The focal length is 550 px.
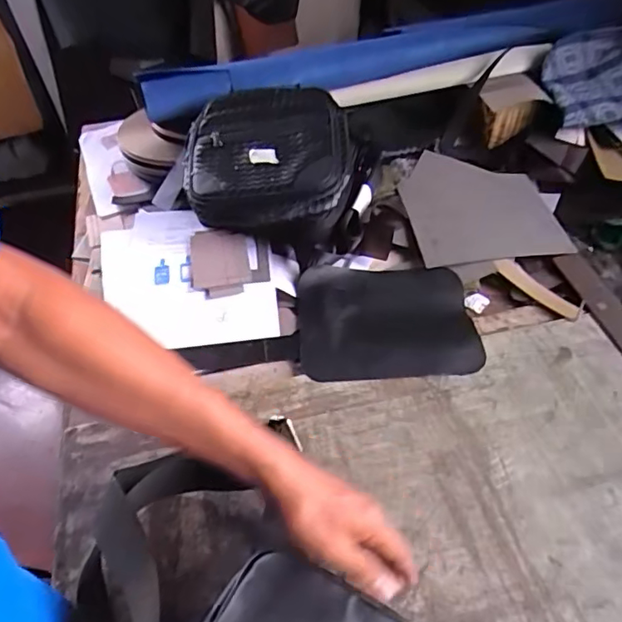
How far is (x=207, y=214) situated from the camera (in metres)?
0.790

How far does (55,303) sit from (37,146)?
1413 millimetres

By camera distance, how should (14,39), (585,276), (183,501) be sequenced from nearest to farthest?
(183,501), (585,276), (14,39)

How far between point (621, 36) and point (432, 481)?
0.934m

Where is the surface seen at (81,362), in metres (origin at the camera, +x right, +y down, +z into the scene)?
(-0.153, 0.035, 0.364)

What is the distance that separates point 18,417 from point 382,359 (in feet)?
4.732

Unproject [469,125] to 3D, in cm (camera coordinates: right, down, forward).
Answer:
(30.4, -35.5, 104.6)

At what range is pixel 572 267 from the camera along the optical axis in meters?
0.791

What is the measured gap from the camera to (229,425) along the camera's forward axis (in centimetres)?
39.0

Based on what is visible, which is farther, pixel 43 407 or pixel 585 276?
pixel 43 407

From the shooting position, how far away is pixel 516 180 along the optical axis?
94.3 cm

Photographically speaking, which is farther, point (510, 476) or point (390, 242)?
point (390, 242)

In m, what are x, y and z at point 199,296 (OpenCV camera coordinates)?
(-0.155, -0.020, 0.754)

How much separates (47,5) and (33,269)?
4.335 feet

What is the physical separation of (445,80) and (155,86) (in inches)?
21.45

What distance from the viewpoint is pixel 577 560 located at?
510 millimetres

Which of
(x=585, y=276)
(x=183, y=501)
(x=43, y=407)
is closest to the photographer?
(x=183, y=501)

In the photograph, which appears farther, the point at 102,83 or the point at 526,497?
the point at 102,83

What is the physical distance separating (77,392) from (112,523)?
0.512 feet

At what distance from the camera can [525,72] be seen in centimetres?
103.2

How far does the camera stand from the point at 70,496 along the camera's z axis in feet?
1.865

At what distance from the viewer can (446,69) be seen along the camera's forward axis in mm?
1062

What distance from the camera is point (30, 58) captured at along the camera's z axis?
4.609ft
